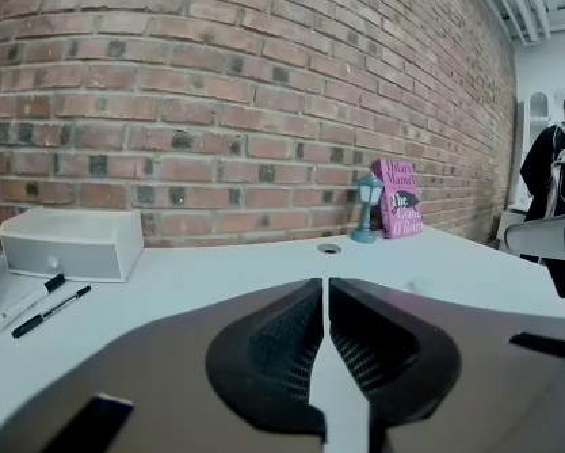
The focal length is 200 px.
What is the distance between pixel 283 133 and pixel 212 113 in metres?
0.166

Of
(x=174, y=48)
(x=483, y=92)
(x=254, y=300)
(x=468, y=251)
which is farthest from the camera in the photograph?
(x=483, y=92)

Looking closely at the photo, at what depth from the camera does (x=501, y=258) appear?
1.269 ft

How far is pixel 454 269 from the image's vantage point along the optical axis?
14.68 inches

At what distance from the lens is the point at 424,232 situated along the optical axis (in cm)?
60.2

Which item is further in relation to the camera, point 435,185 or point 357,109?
point 435,185

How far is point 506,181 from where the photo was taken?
125.3 centimetres

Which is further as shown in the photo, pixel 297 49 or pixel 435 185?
pixel 435 185

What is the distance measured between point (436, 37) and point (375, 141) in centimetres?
65.0

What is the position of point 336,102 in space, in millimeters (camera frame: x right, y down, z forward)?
(135, -325, 457)

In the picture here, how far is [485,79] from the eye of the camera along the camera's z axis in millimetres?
687

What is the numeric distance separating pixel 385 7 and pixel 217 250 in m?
0.898

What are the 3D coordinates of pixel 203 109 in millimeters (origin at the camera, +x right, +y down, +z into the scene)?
(-171, -232, 373)

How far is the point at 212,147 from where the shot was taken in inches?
16.06

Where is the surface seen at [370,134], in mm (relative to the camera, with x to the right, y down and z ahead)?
(259, -270, 527)

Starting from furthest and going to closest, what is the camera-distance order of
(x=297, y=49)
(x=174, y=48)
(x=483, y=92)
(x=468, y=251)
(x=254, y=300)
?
1. (x=483, y=92)
2. (x=468, y=251)
3. (x=297, y=49)
4. (x=174, y=48)
5. (x=254, y=300)

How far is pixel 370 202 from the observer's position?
1.629 ft

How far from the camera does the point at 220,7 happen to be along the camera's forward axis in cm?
28.9

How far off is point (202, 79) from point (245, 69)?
0.096 m

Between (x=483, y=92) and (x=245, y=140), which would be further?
(x=483, y=92)

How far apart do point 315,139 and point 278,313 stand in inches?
18.88

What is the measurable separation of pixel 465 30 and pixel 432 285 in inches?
54.65

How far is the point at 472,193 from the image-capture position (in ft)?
3.039
